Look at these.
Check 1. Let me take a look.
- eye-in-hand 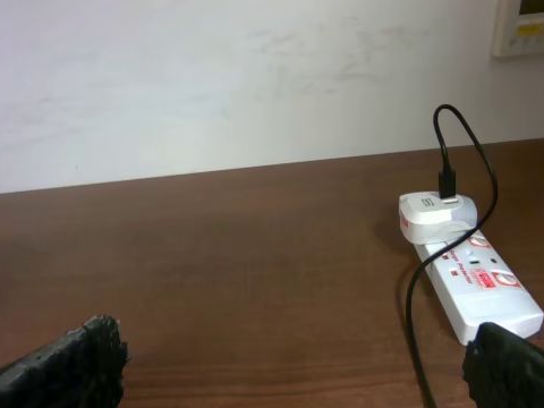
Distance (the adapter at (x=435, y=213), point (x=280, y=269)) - 0.164m.
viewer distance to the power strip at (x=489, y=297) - 0.276m.
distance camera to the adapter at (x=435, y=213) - 0.334m.
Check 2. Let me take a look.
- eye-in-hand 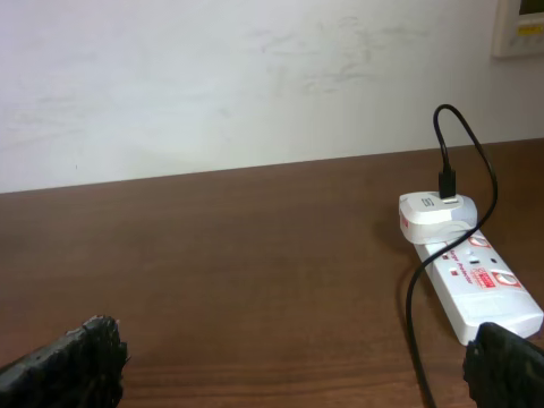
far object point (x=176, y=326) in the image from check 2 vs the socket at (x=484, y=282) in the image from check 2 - Point (x=176, y=326) in the image from check 2.
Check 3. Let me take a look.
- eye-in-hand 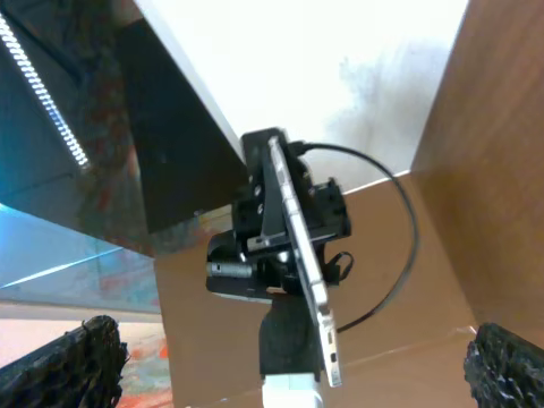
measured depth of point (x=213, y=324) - 0.963m.
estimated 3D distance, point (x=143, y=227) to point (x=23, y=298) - 0.401m.
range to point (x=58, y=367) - 0.074m.
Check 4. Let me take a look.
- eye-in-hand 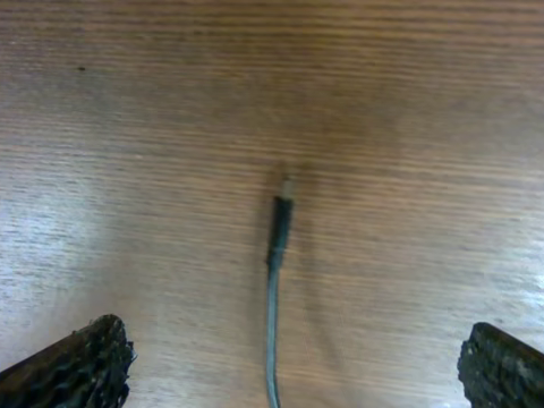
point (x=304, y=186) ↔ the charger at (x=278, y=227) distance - 0.019m.
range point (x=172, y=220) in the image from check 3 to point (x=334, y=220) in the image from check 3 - 0.855m.
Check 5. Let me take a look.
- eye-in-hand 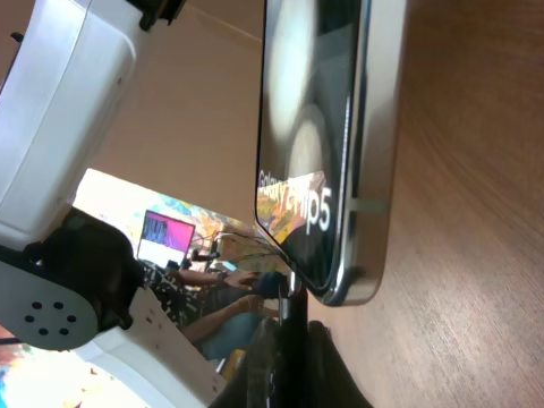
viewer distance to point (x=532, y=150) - 0.315m.
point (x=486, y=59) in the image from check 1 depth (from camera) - 0.530m.
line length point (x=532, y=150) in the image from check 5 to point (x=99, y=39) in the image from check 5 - 0.350m.
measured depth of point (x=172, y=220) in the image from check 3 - 1.100m.
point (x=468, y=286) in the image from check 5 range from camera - 0.339m.
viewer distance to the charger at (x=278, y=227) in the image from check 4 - 0.143m.
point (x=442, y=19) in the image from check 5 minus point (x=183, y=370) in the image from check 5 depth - 0.214m.
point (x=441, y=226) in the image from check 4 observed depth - 0.129m.
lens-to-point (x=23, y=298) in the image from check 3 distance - 1.092m.
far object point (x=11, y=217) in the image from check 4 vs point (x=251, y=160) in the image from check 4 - Point (x=11, y=217) in the image from check 4.
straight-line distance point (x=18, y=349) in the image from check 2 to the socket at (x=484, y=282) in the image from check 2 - 0.408m.
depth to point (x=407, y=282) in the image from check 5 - 0.432m.
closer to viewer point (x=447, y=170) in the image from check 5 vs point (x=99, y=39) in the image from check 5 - Point (x=99, y=39) in the image from check 5.
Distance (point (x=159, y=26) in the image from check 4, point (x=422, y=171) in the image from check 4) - 0.102m.
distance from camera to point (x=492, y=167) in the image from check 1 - 0.521m.
